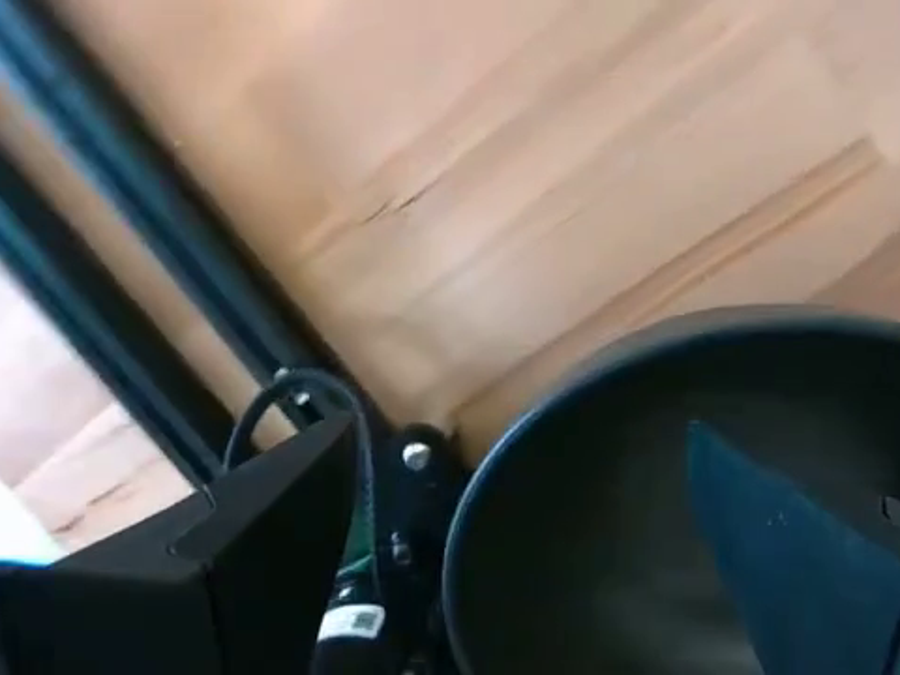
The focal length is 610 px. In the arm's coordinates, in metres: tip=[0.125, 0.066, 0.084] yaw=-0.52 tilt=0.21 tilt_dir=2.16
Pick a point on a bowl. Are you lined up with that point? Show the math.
Bowl: at (597, 516)
Going straight down, the gripper lands at: (567, 321)
Gap right in the image ~ 0.013 m
Gap up in the image ~ -0.055 m
Image right, in the arm's axes = (cos(yaw), sin(yaw)) = (cos(-0.52), sin(-0.52)) = (0.868, -0.497)
Image up, in the arm's axes = (-sin(yaw), cos(yaw)) = (0.497, 0.868)
Move = gap right * image right + gap up * image up = 0.013 * (0.868, -0.497) + (-0.055) * (0.497, 0.868) = (-0.016, -0.054) m
Target = tip + move = (0.125, 0.066) + (-0.016, -0.054) = (0.109, 0.012) m
Length of the move = sqrt((-0.016)**2 + (-0.054)**2) = 0.056 m
Lined up (within 0.02 m)? 0.056 >= 0.02, so no
